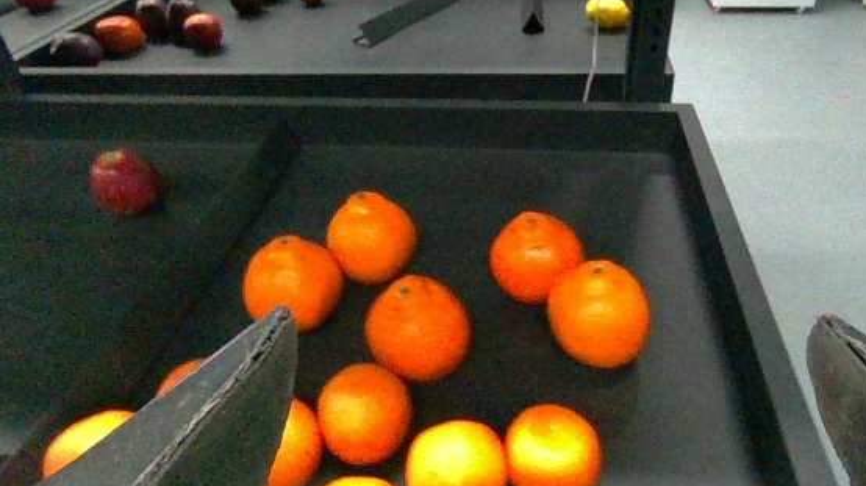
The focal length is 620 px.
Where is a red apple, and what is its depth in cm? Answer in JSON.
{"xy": [127, 185], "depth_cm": 81.9}
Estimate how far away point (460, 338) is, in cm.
56.3
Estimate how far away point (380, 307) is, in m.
0.57
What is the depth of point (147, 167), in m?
0.85
